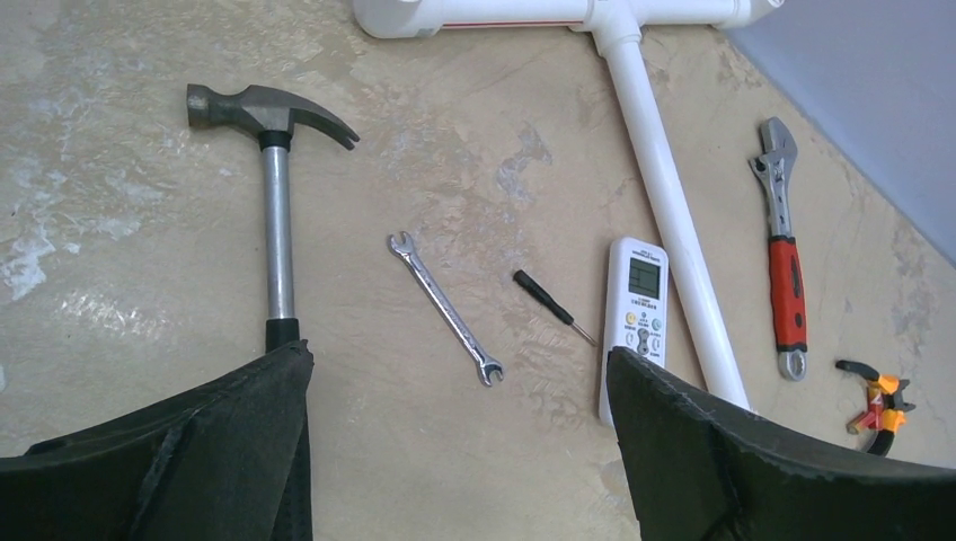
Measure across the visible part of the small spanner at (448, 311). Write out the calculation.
Actual size ~ 9.7 cm
Edge pixels: (398, 239), (492, 373)
Apparent size = sqrt((492 - 398)**2 + (373 - 239)**2) = 164 px
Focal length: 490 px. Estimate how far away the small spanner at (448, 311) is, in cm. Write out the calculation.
Distance = focal length * actual size / apparent size = 490 * 9.7 / 164 = 29.0 cm
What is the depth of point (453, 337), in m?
0.287
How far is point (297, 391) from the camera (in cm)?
13.4
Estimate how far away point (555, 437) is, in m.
0.311
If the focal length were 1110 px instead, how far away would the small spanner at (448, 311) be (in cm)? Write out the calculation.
Distance = focal length * actual size / apparent size = 1110 * 9.7 / 164 = 65.7 cm
